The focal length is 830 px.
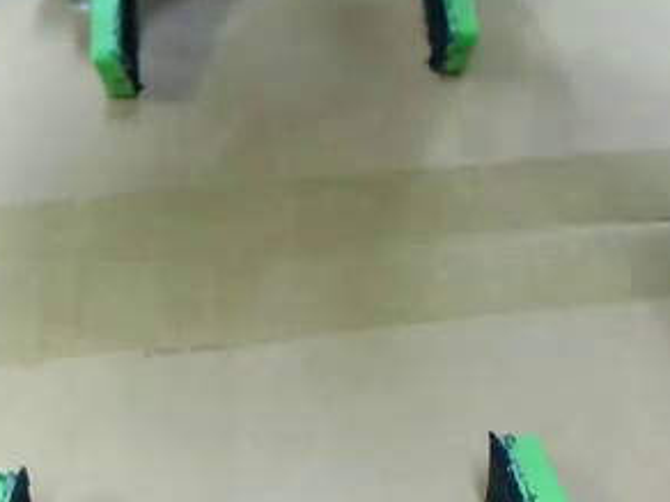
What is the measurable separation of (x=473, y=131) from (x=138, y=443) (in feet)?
0.373

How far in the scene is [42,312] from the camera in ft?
0.580

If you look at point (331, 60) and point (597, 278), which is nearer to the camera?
point (597, 278)

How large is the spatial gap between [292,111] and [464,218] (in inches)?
2.20

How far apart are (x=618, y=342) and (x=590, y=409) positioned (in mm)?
17

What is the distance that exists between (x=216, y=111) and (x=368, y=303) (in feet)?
0.238

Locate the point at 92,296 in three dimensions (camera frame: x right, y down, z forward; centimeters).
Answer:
(-5.4, 1.0, 18.0)

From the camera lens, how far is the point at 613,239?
0.190m

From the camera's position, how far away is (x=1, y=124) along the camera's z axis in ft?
0.711

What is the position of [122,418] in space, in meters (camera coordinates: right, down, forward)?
(-0.042, 0.034, 0.161)

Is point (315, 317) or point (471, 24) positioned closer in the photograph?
point (315, 317)

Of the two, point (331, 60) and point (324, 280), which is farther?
point (331, 60)

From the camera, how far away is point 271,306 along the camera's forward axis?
17.9 centimetres

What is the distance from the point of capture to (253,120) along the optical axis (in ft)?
0.702

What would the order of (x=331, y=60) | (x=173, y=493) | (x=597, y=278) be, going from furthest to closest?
1. (x=331, y=60)
2. (x=597, y=278)
3. (x=173, y=493)

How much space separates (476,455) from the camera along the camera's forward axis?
0.157 metres

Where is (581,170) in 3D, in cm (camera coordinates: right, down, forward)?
(6.2, -2.0, 20.2)

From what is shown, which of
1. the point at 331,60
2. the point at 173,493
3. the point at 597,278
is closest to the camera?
the point at 173,493

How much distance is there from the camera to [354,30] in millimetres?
237

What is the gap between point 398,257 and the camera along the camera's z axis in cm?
18.6

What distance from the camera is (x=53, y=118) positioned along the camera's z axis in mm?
216

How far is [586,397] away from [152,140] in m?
0.124

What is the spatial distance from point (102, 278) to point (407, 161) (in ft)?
0.259
